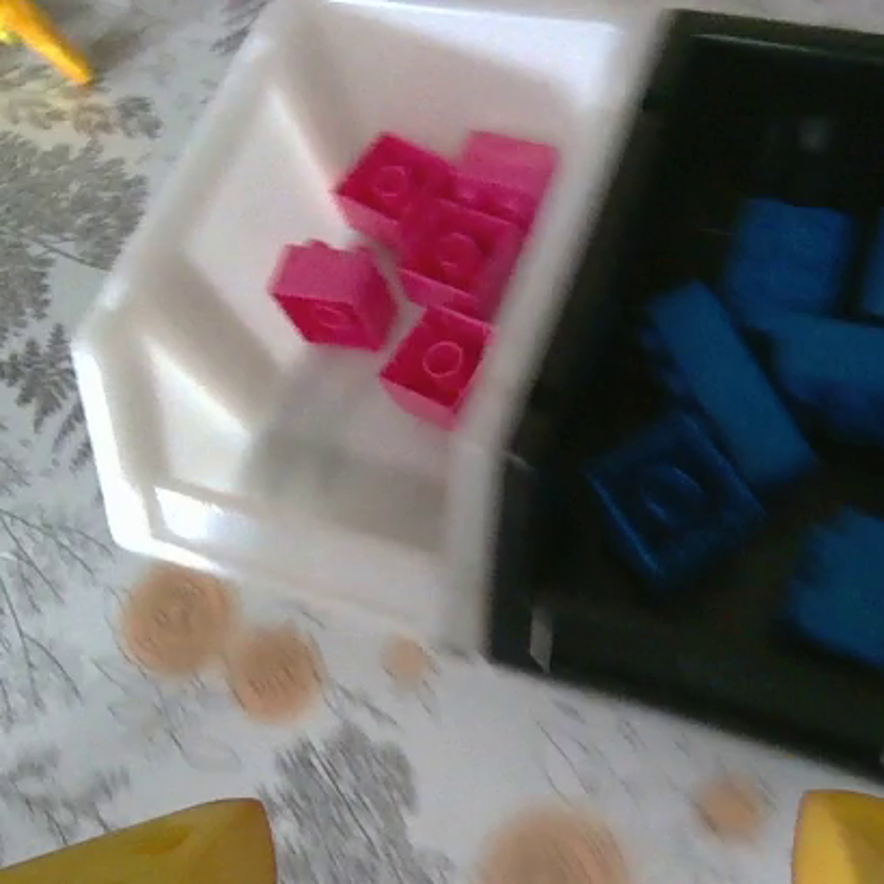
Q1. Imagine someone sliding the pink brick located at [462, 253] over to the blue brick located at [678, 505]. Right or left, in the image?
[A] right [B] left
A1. [A] right

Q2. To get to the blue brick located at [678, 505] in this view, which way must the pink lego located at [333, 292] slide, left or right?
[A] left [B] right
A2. [B] right

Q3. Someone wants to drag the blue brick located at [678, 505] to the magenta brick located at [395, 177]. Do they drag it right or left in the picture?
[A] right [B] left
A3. [B] left

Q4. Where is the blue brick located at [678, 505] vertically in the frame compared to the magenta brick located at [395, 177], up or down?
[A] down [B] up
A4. [A] down

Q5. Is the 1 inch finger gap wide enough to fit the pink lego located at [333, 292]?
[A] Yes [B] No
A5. [B] No

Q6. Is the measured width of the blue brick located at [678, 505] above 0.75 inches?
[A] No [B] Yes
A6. [B] Yes

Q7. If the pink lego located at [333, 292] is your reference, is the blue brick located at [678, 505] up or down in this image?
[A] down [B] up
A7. [A] down

